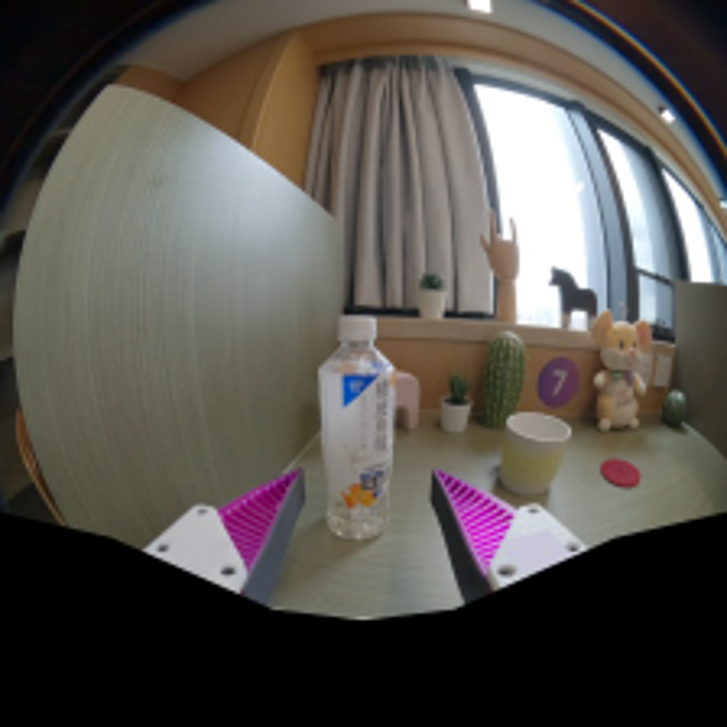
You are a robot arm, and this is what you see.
Compute the depth of the point at (232, 446) in camera coordinates. Write numbers in words. -> Two hundred fifty-nine millimetres
90 millimetres — is the point at (189, 494) closer than that to the camera? Reply YES or NO. -> NO
Given the point at (381, 498) and the point at (494, 329), return the one farther from the camera. -> The point at (494, 329)
Quick sanity check: the point at (563, 316) more than 1200 millimetres out from the camera? Reply YES or NO. -> NO
Order the point at (368, 459) and the point at (582, 293) by distance to the camera: which is closest? -> The point at (368, 459)
If I drew a straight line from the point at (563, 316) to the point at (189, 494), how long would it be? Write numbers in words. -> Seven hundred eighty-eight millimetres
